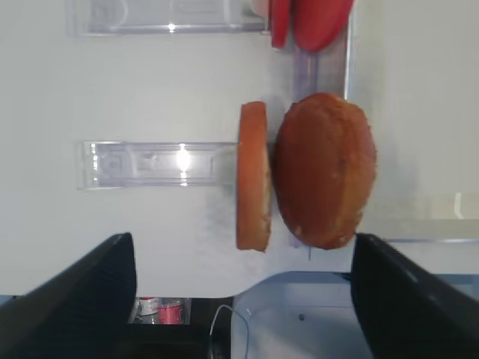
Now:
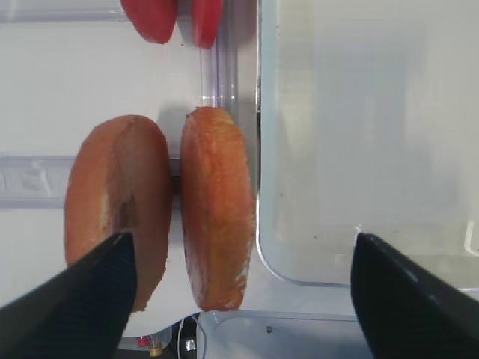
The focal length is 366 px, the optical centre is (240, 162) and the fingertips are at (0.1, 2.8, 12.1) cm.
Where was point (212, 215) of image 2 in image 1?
[348, 162]
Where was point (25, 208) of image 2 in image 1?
[137, 186]
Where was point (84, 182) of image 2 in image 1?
[251, 142]
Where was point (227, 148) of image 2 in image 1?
[354, 117]
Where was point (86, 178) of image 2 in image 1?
[252, 139]
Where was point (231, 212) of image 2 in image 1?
[362, 160]
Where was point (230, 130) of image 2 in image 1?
[352, 106]
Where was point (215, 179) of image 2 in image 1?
[349, 137]
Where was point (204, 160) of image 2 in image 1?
[336, 126]
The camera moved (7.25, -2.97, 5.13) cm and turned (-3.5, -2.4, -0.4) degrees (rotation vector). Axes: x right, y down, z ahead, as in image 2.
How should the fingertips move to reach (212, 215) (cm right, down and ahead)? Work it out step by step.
Same point in image 1: (348, 162)
Lens distortion: small
Without the rotation = (348, 162) rotated by (3.5, 2.4, 0.4) degrees = (365, 140)
Disparity in x = 365 - 212 = 153 px
Pixels from centre = 365 - 240 = 125 px
Depth = (focal length * move right - pixels from centre * move ahead) / disparity = (366 * 7.25 - 125 * 5.13) / 153 = (2653.5 - 641.25) / 153 = 2012.25 / 153 = 13.2 cm
Right of the camera = (x - centre x) * depth / focal length = (212 - 240) * 13.2 / 366 = -1.0 cm
Down from the camera = (y - centre y) * depth / focal length = (215 - 162) * 13.2 / 366 = 1.9 cm
From the fingertips = (right, down, depth) - fingertips = (-1.0, 1.9, 13.2) - (0.1, 2.8, 12.1) = (-1.1, -0.9, 1.1) cm
If I closed now, would that point be between the fingertips? maybe
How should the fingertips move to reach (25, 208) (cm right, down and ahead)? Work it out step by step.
Same point in image 1: (137, 186)
Lens distortion: small
Without the rotation = (137, 186) rotated by (3.5, 2.4, 0.4) degrees = (153, 163)
Disparity in x = 153 - 25 = 128 px
Pixels from centre = 153 - 240 = -87 px
Depth = (focal length * move right - pixels from centre * move ahead) / disparity = (366 * 7.25 - (-87) * 5.13) / 128 = (2653.5 - (-446.31)) / 128 = 3099.81 / 128 = 24.2 cm
Right of the camera ≈ -14.0 cm
Down from the camera ≈ 3.0 cm
From the fingertips = (right, down, depth) - fingertips = (-14.0, 3.0, 24.2) - (0.1, 2.8, 12.1) = (-14.1, 0.2, 12.1) cm
If I closed now, would that point be between the fingertips? no
